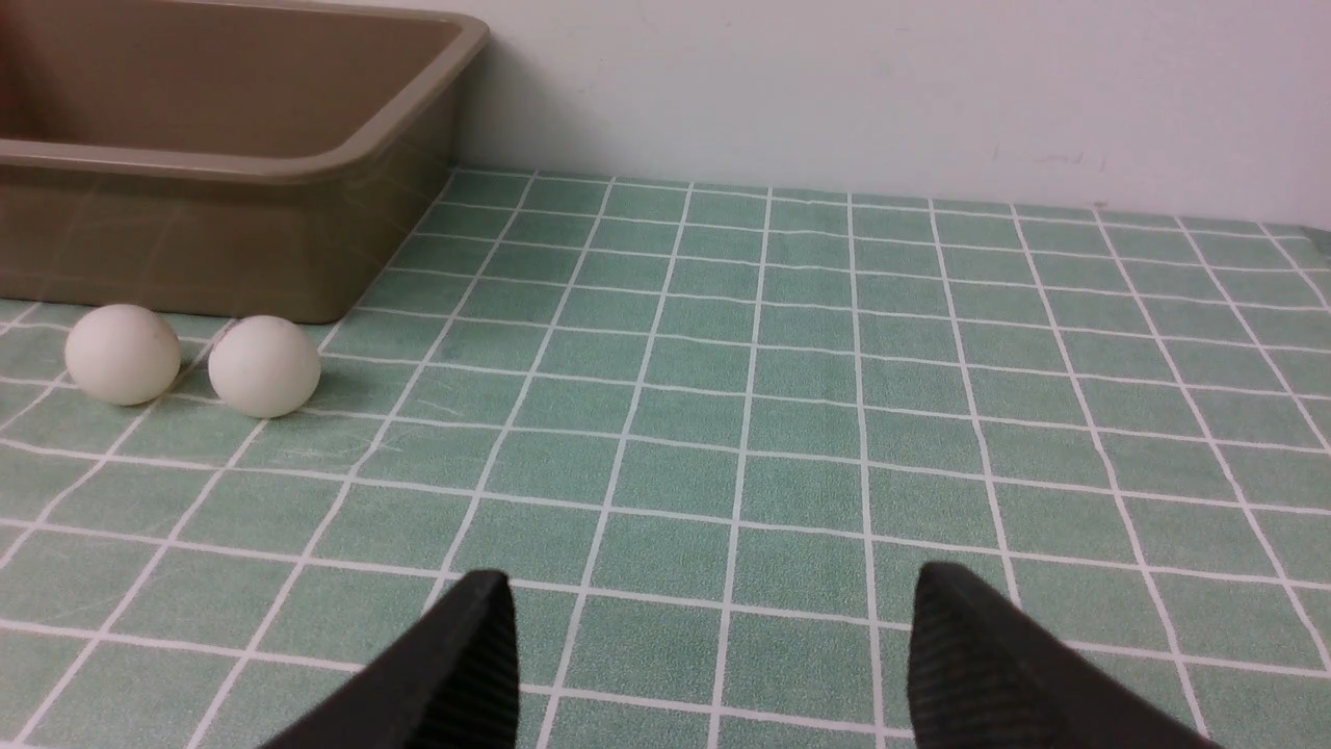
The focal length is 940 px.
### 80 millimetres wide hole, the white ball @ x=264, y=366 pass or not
yep

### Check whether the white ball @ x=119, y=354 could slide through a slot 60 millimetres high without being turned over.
yep

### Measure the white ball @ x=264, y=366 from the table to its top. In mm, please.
38

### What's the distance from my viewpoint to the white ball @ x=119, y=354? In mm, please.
361

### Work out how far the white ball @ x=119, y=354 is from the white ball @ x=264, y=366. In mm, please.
58

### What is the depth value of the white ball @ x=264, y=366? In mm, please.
356

